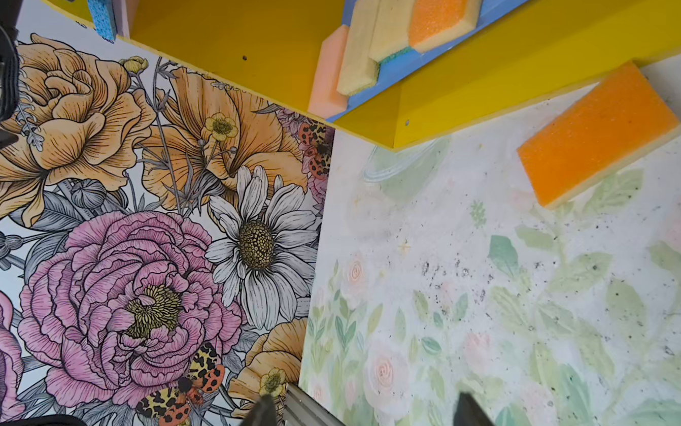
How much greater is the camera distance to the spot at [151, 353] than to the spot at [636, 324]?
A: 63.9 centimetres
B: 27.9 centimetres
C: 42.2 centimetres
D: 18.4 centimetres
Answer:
C
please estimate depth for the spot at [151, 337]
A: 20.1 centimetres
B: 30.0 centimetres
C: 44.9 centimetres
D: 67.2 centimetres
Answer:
D
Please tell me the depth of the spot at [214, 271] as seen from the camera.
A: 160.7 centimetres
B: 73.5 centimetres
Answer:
B
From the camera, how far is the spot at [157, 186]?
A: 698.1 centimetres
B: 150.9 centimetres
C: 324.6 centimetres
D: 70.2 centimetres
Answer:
D
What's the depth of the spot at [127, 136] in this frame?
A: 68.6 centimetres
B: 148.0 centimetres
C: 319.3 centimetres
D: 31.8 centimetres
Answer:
A
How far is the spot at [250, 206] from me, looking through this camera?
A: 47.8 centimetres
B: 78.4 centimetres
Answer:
B
